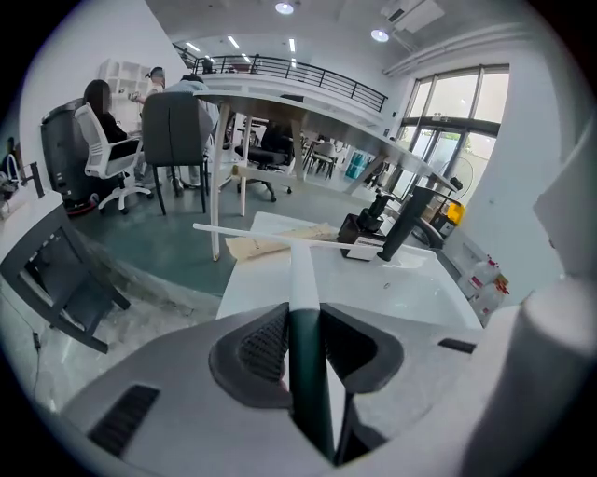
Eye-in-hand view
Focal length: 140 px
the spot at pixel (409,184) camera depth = 3202 millimetres.
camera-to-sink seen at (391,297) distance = 224 millimetres.
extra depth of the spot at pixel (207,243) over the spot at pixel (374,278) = 512 millimetres.
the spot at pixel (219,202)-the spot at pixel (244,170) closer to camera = The spot at pixel (244,170).
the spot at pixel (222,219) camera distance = 975 millimetres.
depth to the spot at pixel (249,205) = 1238 millimetres.
